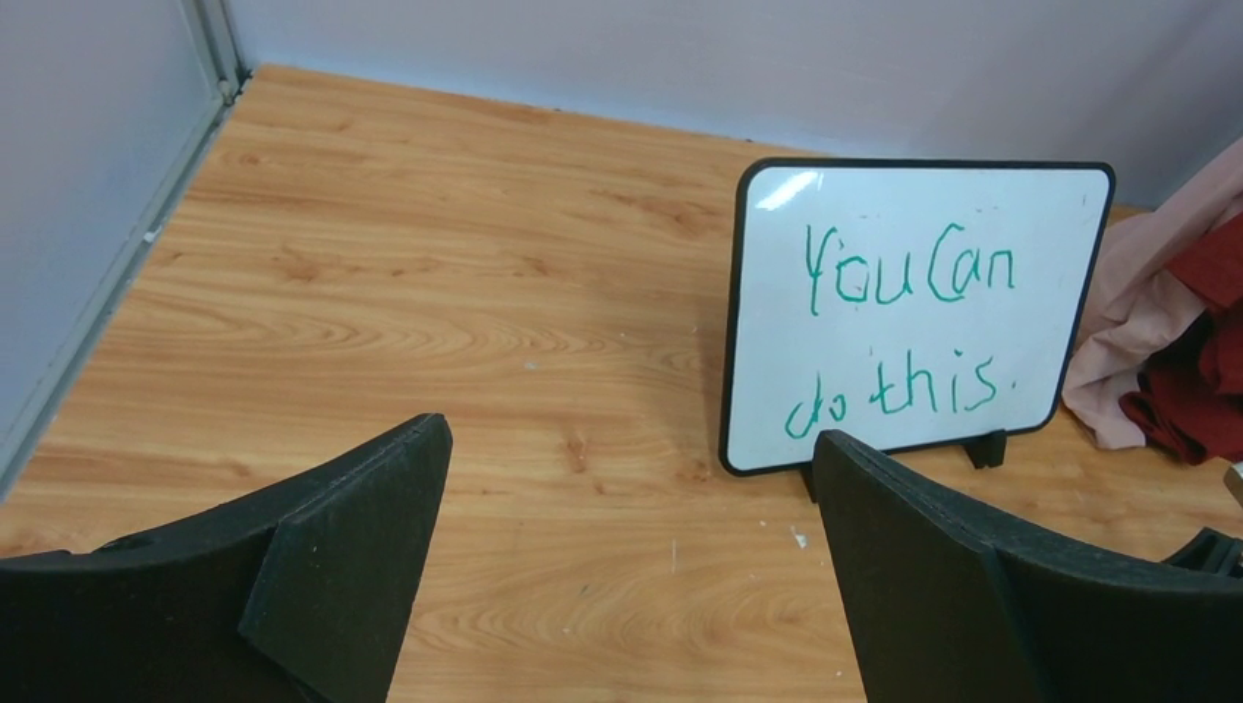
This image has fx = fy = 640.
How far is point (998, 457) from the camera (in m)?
0.494
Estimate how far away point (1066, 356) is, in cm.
49.1
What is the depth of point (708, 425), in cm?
48.1
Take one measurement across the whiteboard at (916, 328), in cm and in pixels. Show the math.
True size ≈ 20.7 cm
Edges: (914, 447), (919, 161)
Apparent size = √((919 - 914)² + (447 - 161)²) = 286 px
